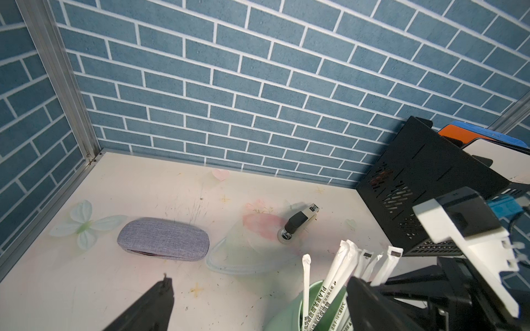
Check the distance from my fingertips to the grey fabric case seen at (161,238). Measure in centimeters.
31.7

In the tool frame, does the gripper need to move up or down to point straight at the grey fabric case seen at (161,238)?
down

